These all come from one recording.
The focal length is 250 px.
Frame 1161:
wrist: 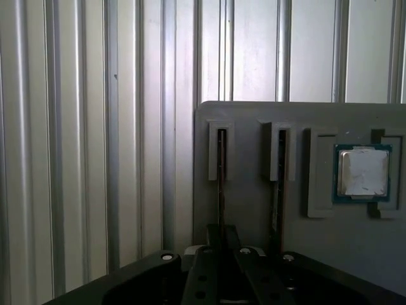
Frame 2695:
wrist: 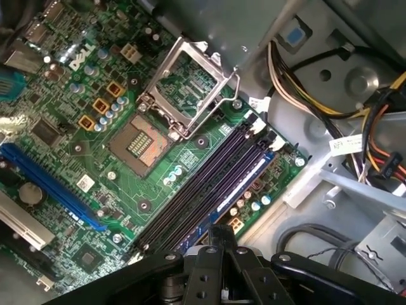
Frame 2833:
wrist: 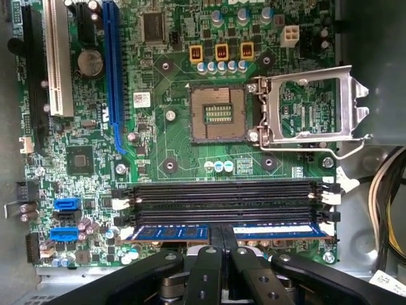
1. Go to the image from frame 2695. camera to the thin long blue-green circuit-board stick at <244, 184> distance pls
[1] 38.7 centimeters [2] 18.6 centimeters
2
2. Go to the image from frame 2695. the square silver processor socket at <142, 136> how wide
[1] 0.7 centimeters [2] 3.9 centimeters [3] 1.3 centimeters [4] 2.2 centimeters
2
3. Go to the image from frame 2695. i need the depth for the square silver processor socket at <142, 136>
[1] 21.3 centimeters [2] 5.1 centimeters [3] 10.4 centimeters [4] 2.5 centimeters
1
